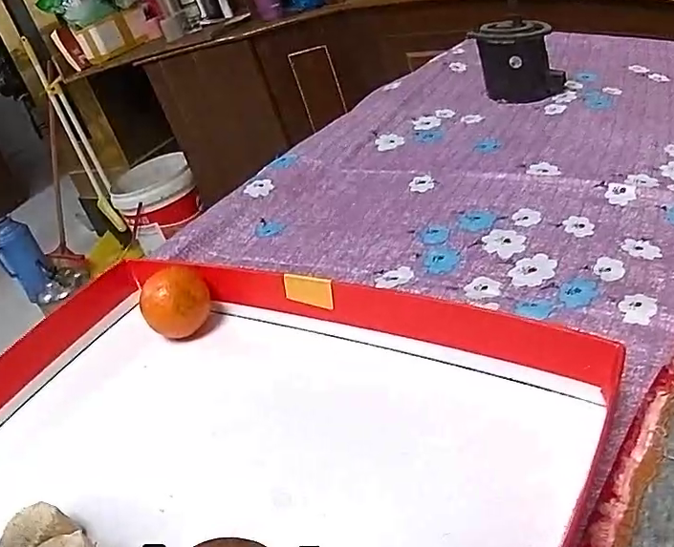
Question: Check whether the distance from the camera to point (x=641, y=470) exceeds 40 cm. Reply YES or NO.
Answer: NO.

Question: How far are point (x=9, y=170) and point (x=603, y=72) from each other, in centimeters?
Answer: 373.0 cm.

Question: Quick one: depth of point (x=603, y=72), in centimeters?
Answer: 50.2 cm.

